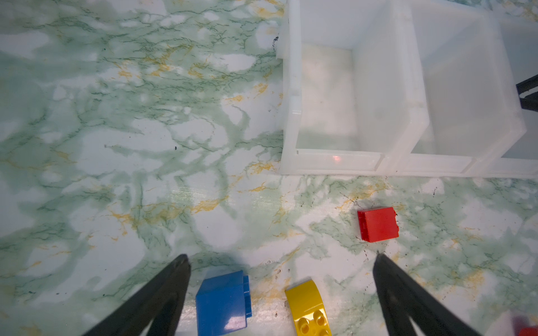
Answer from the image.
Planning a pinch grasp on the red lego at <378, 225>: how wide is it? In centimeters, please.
4.2 cm

